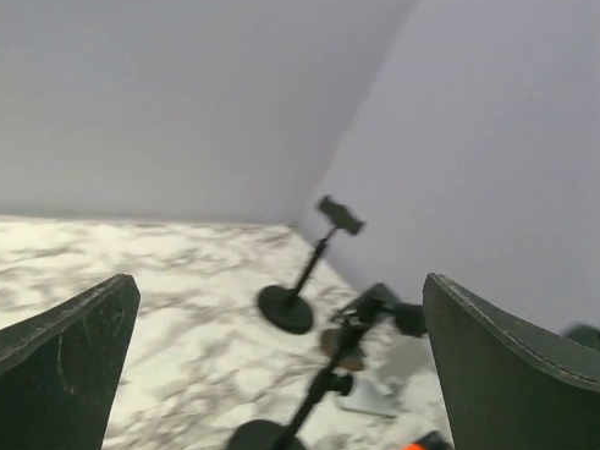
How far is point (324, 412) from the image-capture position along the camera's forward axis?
2.216 ft

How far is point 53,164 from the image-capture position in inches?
28.46

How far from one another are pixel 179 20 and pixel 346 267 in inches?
24.11

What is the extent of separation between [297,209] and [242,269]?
1.017 feet

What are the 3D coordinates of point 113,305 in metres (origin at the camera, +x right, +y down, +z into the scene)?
(-0.051, 0.022, 0.129)

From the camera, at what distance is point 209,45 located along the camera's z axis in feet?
2.486

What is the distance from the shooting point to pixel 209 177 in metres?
0.931

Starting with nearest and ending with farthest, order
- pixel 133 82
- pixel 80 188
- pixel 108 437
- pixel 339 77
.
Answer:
pixel 108 437
pixel 133 82
pixel 80 188
pixel 339 77

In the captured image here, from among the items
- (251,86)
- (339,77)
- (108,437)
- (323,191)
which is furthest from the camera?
(323,191)

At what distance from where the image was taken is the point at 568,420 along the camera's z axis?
70 millimetres

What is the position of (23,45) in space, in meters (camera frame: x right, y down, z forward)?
(-0.350, -0.227, 0.603)

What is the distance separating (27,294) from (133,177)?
0.281m

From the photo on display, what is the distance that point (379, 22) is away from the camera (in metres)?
0.947

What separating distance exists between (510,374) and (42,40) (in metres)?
0.692

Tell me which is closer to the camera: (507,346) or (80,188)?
(507,346)

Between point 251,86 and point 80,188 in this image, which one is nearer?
point 80,188

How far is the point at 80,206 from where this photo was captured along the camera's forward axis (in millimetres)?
794

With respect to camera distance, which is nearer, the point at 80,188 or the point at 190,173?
the point at 80,188

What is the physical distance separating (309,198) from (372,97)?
279 mm

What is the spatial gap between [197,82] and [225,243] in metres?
0.315

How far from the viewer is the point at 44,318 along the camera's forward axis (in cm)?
10.5

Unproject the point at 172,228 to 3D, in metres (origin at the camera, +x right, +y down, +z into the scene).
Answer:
(-0.240, 0.006, 0.906)

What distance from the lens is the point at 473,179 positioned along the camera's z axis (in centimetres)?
89.1
